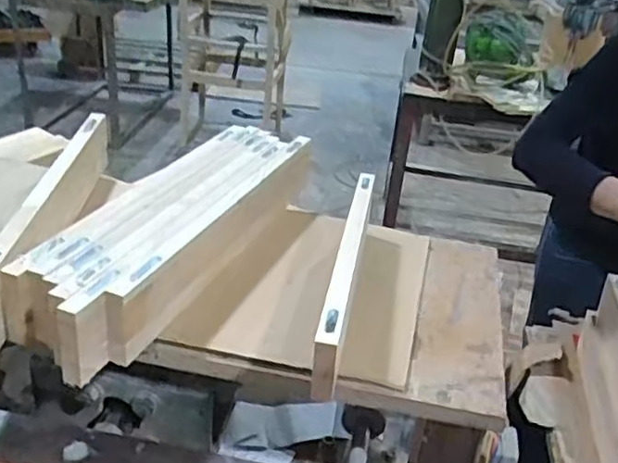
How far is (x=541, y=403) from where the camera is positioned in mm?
1088

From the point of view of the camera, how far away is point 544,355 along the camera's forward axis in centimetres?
115.5

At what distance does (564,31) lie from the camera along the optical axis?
7.592 feet

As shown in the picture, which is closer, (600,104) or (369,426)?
(369,426)

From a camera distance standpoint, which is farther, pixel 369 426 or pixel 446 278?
pixel 446 278

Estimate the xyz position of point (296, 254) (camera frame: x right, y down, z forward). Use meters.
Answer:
(-0.014, 0.027, 0.794)

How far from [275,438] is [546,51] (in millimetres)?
1918

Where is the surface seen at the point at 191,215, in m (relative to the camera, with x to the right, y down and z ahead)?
(-0.126, -0.017, 0.724)

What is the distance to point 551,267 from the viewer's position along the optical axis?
4.585 feet

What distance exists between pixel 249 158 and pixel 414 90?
1.615m

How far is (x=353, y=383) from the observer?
2.050ft

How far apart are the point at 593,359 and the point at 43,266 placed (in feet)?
2.728

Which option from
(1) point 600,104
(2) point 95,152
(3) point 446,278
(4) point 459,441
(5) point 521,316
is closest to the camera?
(4) point 459,441

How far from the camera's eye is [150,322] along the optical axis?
0.630 m

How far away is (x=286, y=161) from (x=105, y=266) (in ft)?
1.081

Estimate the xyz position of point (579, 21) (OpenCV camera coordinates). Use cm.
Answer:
(95.5, -74.1, 235.4)

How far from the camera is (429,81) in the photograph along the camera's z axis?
235.6 centimetres

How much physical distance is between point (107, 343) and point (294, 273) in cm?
23.1

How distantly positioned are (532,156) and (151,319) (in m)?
0.664

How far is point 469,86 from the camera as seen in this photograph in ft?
7.419

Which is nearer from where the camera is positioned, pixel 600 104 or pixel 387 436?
pixel 387 436

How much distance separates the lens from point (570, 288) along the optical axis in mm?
1421

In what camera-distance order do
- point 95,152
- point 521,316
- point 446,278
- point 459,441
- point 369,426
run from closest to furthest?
point 459,441 < point 369,426 < point 446,278 < point 95,152 < point 521,316
